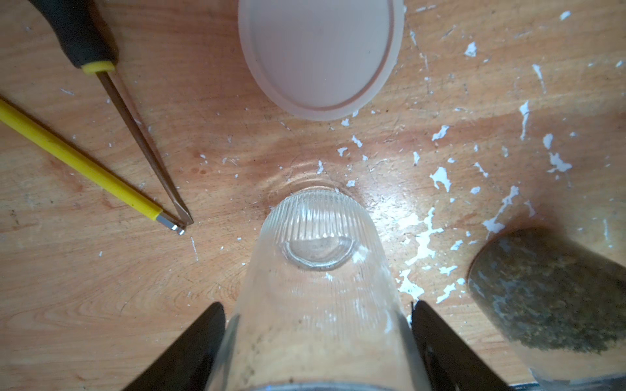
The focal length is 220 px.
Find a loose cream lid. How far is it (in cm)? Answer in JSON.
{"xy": [318, 53], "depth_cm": 11.3}
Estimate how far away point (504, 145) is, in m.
0.145
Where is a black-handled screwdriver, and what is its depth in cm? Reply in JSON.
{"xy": [84, 37], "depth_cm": 10.9}
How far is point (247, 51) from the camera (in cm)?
10.9
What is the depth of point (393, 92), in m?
0.133
